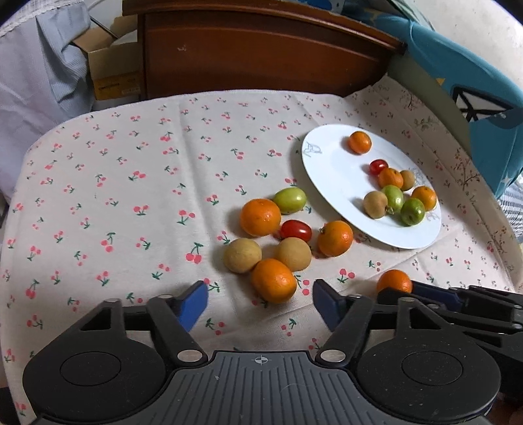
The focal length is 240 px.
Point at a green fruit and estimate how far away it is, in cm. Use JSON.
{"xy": [289, 200], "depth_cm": 21.7}
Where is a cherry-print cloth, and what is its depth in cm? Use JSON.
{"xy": [114, 195], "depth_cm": 20.2}
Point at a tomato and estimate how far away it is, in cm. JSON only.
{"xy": [295, 229], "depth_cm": 20.1}
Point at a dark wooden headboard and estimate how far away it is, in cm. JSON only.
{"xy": [255, 55], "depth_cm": 33.2}
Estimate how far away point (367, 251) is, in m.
0.22
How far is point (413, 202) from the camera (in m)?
0.23
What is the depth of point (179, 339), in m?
0.07
